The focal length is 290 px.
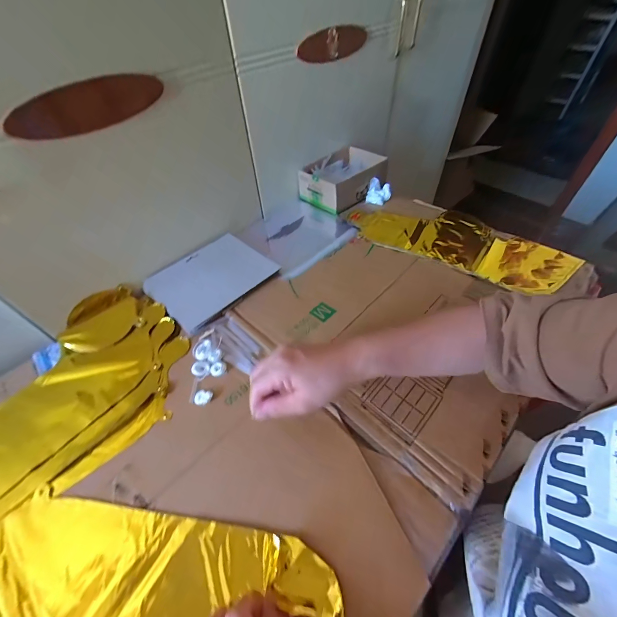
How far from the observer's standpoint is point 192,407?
39.2 centimetres

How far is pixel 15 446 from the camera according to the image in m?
0.367

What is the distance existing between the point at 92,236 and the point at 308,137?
633 mm

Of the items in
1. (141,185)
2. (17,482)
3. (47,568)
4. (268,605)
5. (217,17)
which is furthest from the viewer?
(141,185)

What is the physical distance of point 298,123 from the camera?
804 millimetres

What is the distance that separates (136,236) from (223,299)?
241 mm

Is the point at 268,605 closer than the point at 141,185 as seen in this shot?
Yes

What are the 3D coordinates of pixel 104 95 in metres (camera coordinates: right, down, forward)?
(-0.264, -0.275, 0.378)

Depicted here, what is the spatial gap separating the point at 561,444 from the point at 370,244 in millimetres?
442

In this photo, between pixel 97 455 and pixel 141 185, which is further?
pixel 141 185

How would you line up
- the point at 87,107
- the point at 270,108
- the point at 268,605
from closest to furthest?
the point at 268,605 → the point at 87,107 → the point at 270,108

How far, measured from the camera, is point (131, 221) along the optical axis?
2.066 ft

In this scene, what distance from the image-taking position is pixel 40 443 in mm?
369

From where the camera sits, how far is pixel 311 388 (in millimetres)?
287

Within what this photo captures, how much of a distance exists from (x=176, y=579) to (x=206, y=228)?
0.627 meters

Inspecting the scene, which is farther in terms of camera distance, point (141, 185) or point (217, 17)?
point (141, 185)

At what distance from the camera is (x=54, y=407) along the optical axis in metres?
0.396

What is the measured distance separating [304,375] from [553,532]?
219 millimetres

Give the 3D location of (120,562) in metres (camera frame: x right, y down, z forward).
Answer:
(-0.186, 0.252, 0.289)

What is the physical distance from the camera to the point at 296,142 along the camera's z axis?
2.912 feet

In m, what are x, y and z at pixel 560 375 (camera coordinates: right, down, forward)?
(0.250, 0.067, 0.290)

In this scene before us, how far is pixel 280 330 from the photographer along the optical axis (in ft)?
1.514

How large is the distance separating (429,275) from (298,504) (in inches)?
16.72
